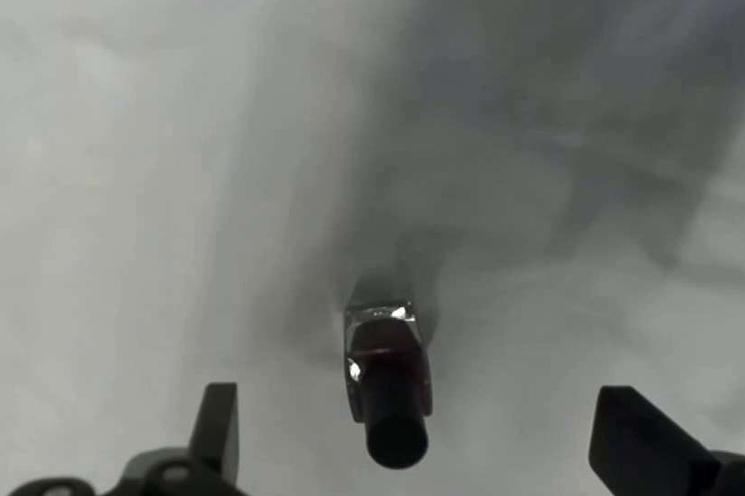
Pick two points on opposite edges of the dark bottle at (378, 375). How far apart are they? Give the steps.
Physical size ≈ 2.7 cm
Edges: (345, 378), (430, 372)
Size in pixels = √((430 - 345)² + (378 - 372)²) = 85 px
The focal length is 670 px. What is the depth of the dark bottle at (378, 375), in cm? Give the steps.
Depth = focal length × physical size / size in pixels = 670 × 2.7 / 85 = 21.3 cm
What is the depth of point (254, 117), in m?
0.233
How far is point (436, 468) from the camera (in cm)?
27.5
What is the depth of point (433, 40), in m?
0.220
